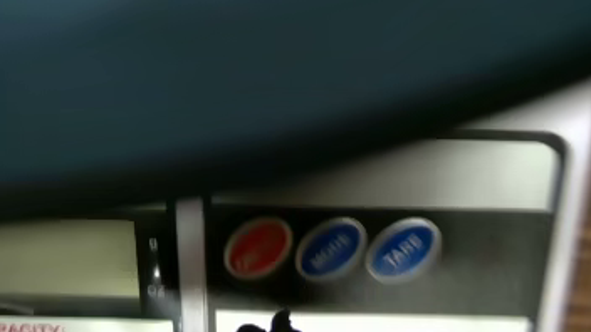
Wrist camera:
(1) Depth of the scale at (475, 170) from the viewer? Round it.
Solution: From where the picture was taken, the scale at (475, 170) is about 10 cm away.
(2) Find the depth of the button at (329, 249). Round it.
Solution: The button at (329, 249) is at a depth of 11 cm.
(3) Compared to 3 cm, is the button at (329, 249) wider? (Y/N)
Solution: N
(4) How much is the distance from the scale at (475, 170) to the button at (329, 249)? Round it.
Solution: A string stretched from the scale at (475, 170) to the button at (329, 249) would measure 3 cm.
